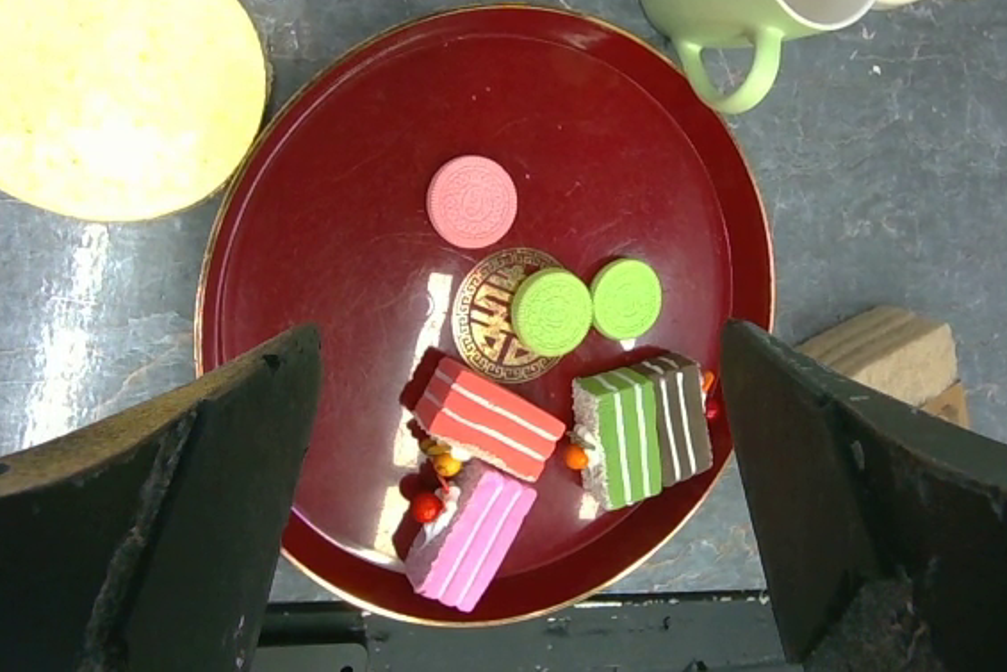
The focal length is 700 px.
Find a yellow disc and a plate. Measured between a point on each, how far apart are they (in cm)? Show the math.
Yellow disc: pixel (107, 70), depth: about 24.3 cm
Plate: pixel (626, 168), depth: about 38.1 cm
Difference across the image: about 20.2 cm
Depth difference = 38.1 - 24.3 = 13.8 cm
Distance = sqrt(difference across the image^2 + depth difference^2) = sqrt(20.2^2 + 13.8^2) = 24.5 cm
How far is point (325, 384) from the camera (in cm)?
32.2
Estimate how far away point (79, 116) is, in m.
0.241
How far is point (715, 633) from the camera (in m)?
0.437
